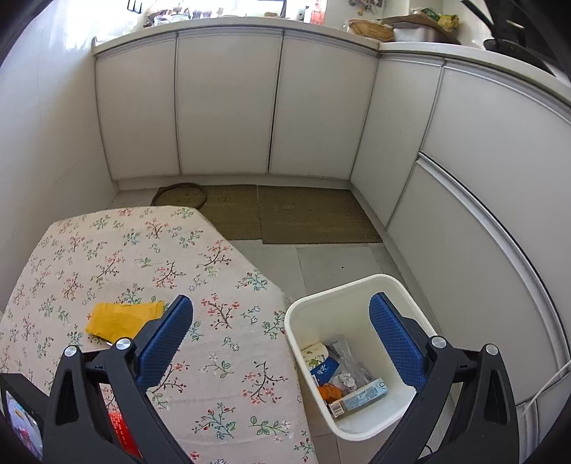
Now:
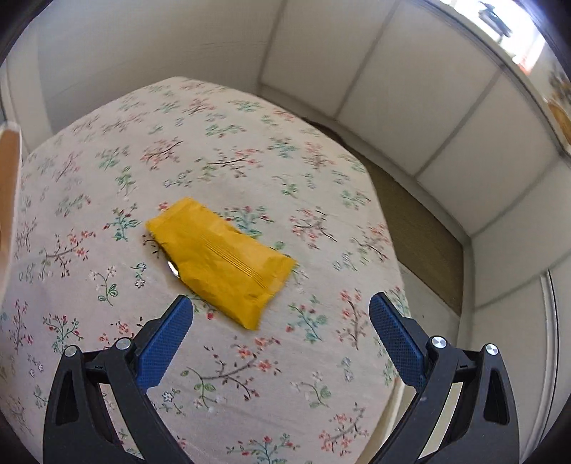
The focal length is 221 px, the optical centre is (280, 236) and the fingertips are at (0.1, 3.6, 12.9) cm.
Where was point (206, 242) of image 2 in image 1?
[116, 319]
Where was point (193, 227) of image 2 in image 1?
[107, 316]
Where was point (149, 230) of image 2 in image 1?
[89, 333]
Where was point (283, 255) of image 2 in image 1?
[157, 302]
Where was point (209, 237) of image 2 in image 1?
[116, 316]
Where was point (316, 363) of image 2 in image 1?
[207, 350]
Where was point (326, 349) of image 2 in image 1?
[209, 339]
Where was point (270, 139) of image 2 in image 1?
[123, 237]
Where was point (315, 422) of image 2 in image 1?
[232, 386]
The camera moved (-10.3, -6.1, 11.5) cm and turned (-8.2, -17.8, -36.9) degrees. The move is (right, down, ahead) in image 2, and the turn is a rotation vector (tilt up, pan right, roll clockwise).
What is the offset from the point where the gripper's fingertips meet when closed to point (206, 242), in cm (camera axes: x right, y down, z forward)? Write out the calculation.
In image 1: (116, 319)
Lens distortion: too large to triangulate
Depth by eye ≈ 18.5 cm
Right of the camera ≈ -6.5 cm
Down from the camera ≈ 0.5 cm
From the fingertips = (right, down, depth) - fingertips = (-6.5, 0.5, 18.5) - (0.1, 3.6, 12.9) = (-6.6, -3.1, 5.6) cm
Would the fingertips close on that exact spot? no
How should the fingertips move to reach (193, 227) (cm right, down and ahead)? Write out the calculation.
In image 1: (107, 316)
Lens distortion: too large to triangulate
Depth by eye ≈ 19.0 cm
Right of the camera ≈ -7.9 cm
Down from the camera ≈ -0.8 cm
From the fingertips = (right, down, depth) - fingertips = (-7.9, -0.8, 19.0) - (0.1, 3.6, 12.9) = (-8.0, -4.4, 6.1) cm
Would the fingertips close on that exact spot? no
